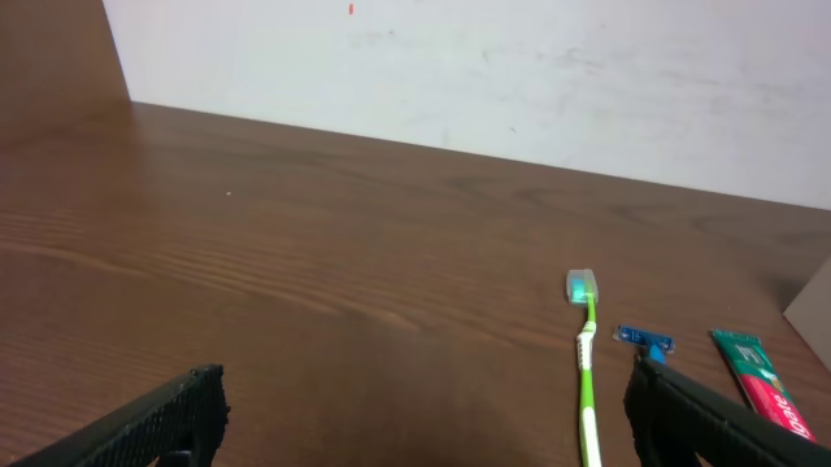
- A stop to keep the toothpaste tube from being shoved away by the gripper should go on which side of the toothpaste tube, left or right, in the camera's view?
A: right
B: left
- A
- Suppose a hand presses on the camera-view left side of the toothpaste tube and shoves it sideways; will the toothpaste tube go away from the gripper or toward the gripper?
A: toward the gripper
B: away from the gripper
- B
